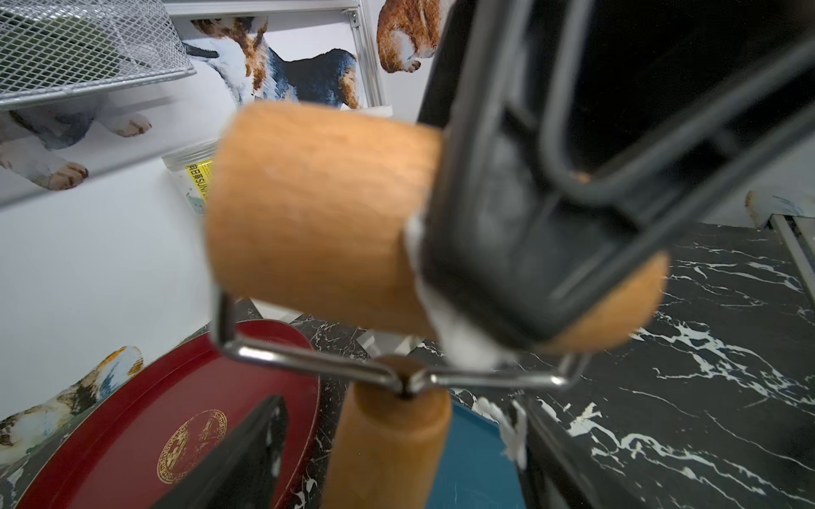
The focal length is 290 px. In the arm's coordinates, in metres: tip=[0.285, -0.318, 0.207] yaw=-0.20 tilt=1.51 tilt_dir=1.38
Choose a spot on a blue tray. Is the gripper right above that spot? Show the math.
Blue tray: at (476, 476)
Going straight down, the gripper lands at: (399, 409)
Error right in the picture ≈ 0.030 m
Error up in the picture ≈ 0.058 m (measured in the arm's xy plane; from this camera angle, the point appears below the landing spot)
Picture right, in the arm's axes = (cos(yaw), sin(yaw)) = (cos(-0.20), sin(-0.20)) = (0.980, -0.199)
Picture up, in the arm's axes = (-sin(yaw), cos(yaw)) = (0.199, 0.980)
Move = error right × picture right + error up × picture up = 0.030 × (0.980, -0.199) + 0.058 × (0.199, 0.980) = (0.041, 0.051) m
Target = tip + move = (0.285, -0.318) + (0.041, 0.051) = (0.326, -0.267) m
Length of the move = √(0.041² + 0.051²) = 0.065 m
Lined up (within 0.02 m)? 0.065 ≥ 0.02, so no
